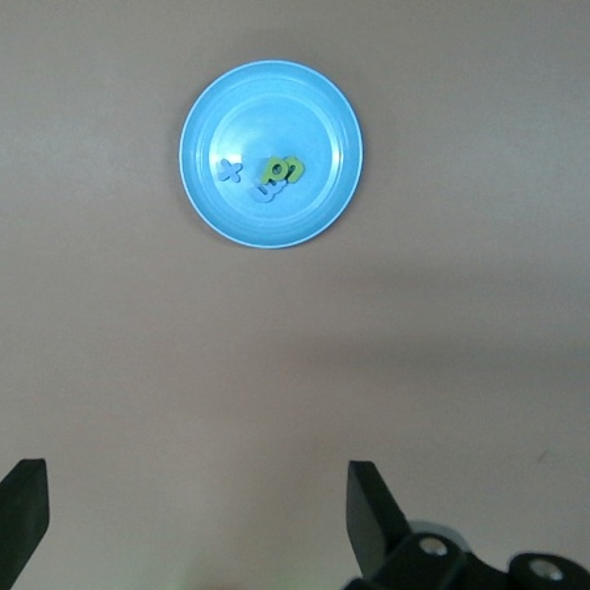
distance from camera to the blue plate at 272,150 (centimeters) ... 57.2
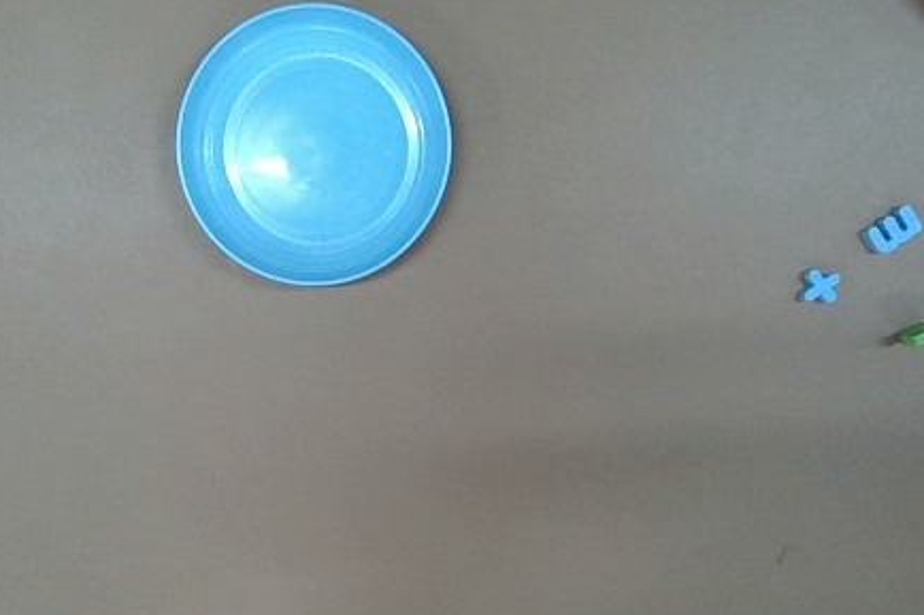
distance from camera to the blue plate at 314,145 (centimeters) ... 61.5
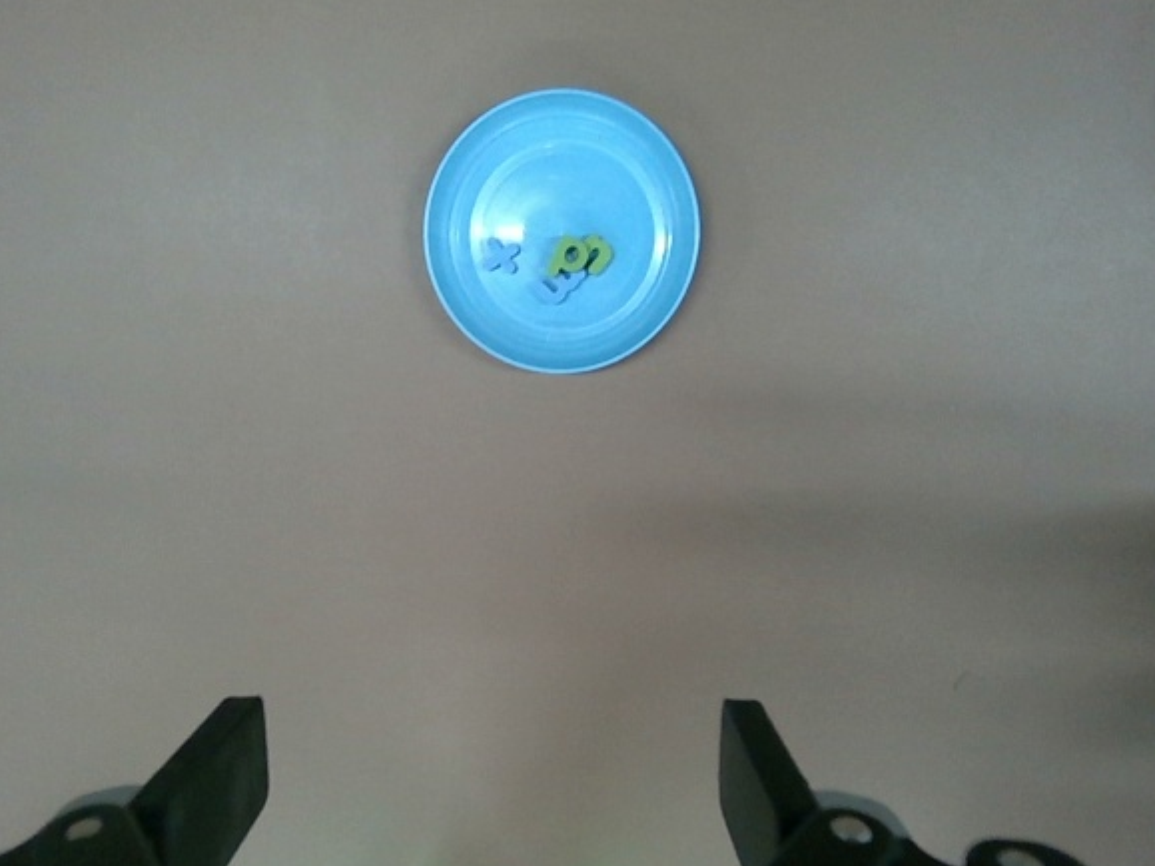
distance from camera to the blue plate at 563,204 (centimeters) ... 57.3
